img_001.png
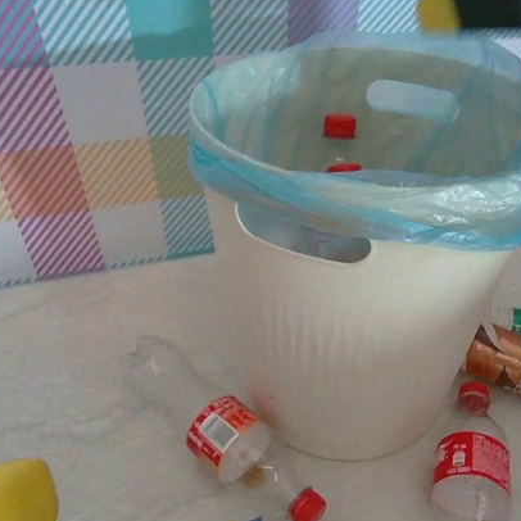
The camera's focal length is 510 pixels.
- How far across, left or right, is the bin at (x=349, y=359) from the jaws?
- right by 0.03 meters
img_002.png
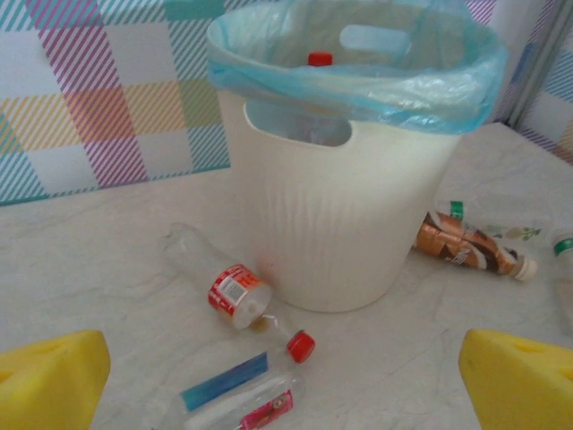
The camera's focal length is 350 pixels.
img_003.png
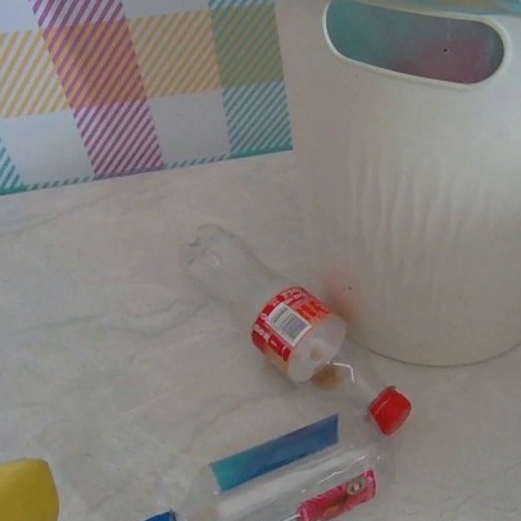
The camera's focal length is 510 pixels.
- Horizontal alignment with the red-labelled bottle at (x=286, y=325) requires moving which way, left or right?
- left
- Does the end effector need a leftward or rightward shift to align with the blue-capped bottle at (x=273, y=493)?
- left
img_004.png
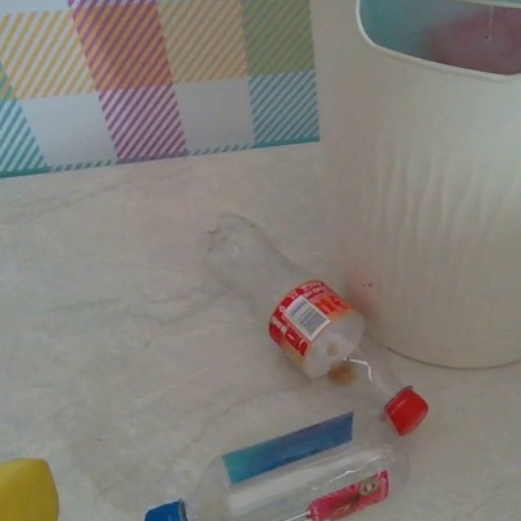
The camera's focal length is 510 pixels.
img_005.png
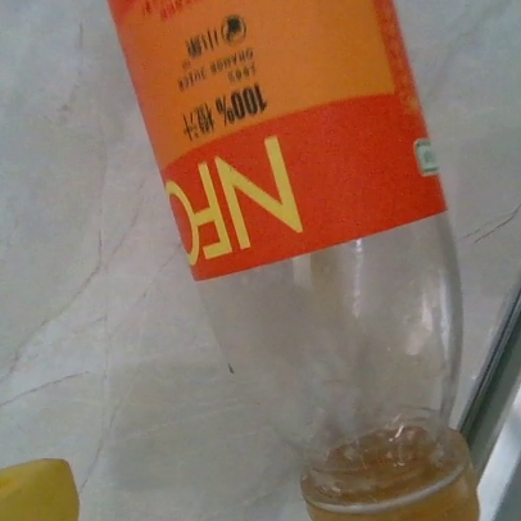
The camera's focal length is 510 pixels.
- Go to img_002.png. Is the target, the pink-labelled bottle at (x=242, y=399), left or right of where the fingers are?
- left
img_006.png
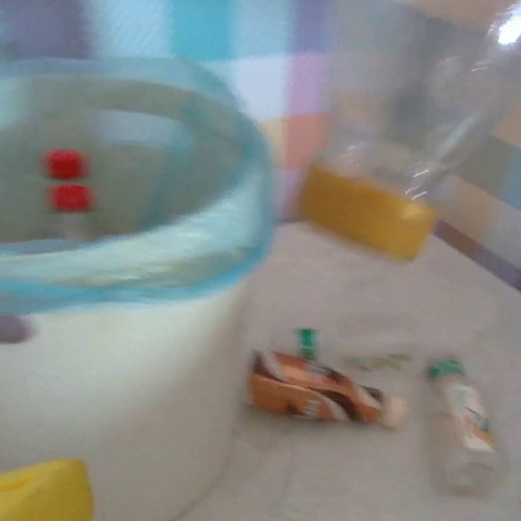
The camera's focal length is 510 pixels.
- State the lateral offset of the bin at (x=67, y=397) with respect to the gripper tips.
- left by 0.13 meters
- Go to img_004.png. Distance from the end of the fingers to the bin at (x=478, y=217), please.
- 0.23 meters
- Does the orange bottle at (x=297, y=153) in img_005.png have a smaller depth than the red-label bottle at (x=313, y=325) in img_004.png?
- yes
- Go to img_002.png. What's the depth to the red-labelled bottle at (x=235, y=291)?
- 0.39 meters
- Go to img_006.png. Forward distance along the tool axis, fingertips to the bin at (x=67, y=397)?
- 0.16 meters
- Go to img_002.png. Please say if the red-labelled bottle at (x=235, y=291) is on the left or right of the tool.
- left
